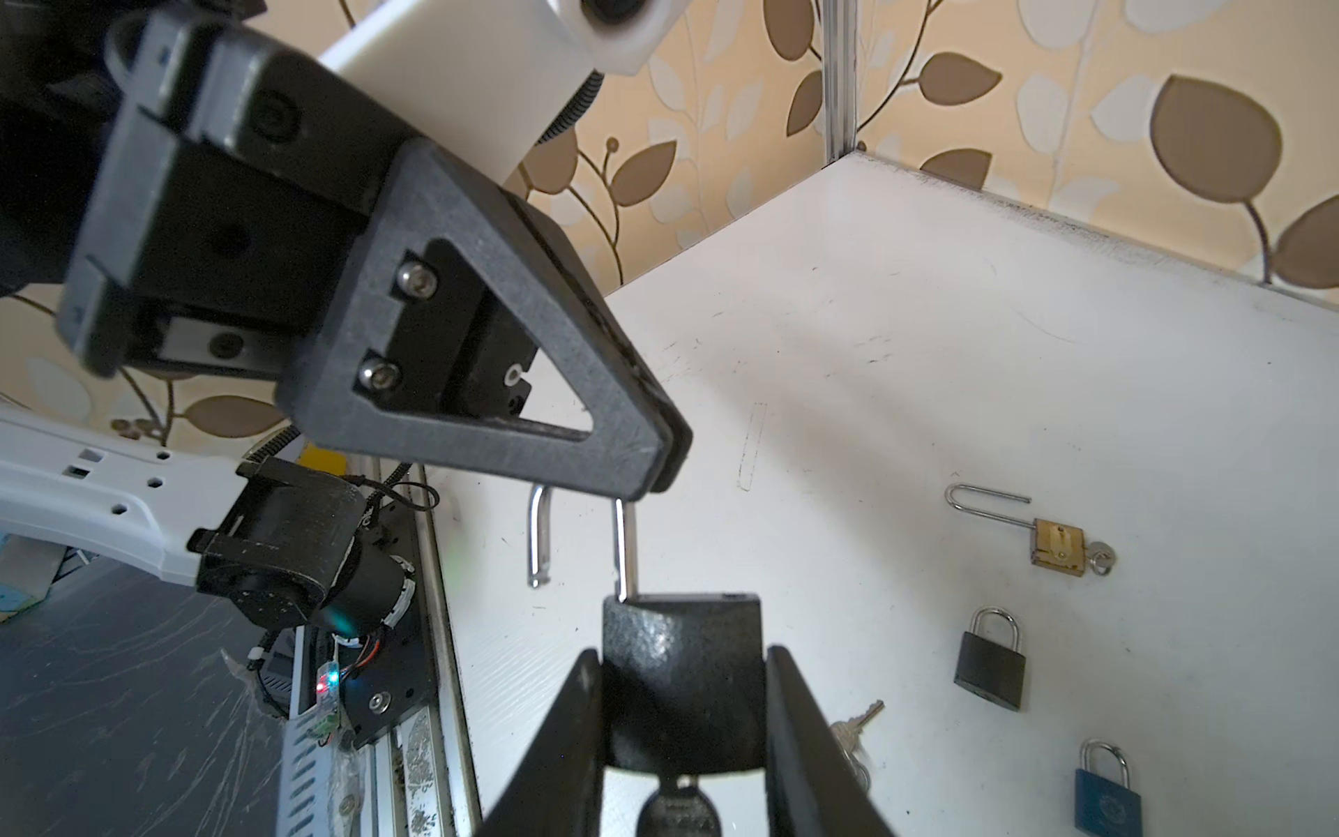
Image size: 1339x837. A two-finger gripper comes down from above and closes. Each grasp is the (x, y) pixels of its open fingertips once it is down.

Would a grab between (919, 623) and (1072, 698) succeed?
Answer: Yes

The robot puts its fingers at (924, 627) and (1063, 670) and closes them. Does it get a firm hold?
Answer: Yes

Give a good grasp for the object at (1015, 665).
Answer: [[941, 631], [1045, 675]]

